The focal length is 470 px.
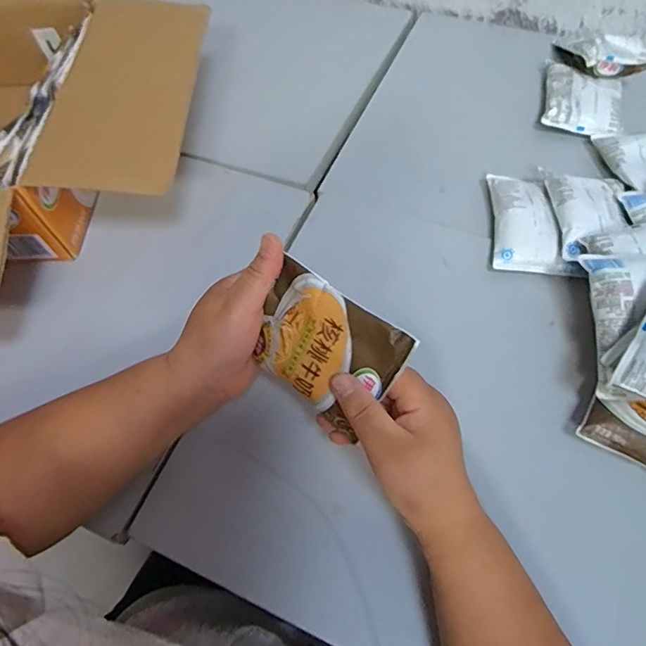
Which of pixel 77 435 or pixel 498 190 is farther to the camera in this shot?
pixel 498 190

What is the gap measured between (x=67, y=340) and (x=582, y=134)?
620 millimetres

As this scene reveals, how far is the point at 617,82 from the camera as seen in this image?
597 millimetres

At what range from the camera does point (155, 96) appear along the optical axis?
0.479 meters

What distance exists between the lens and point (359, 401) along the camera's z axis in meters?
0.314

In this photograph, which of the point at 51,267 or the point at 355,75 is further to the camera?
the point at 355,75

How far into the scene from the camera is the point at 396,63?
26.01 inches

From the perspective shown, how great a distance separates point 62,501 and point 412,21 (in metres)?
0.766

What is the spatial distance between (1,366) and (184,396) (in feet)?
0.786

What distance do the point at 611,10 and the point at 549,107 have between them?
19.3 centimetres

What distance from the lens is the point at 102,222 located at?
1.766 feet

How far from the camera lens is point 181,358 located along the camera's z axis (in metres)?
0.340

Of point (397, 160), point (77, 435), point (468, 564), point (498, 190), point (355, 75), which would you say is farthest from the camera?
point (355, 75)

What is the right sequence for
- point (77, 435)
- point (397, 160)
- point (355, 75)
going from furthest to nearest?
1. point (355, 75)
2. point (397, 160)
3. point (77, 435)

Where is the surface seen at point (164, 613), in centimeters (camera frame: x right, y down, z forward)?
(-13.5, 24.8, 40.3)

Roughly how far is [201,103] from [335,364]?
0.461 m

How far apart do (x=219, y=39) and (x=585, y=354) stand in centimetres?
65.0

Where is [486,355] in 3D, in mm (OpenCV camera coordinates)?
(155, 31, 449)

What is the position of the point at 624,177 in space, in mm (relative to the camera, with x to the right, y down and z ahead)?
(326, -157, 511)

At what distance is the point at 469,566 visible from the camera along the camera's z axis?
294mm

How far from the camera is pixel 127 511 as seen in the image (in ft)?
1.270

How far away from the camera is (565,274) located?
1.538ft

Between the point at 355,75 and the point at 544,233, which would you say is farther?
the point at 355,75
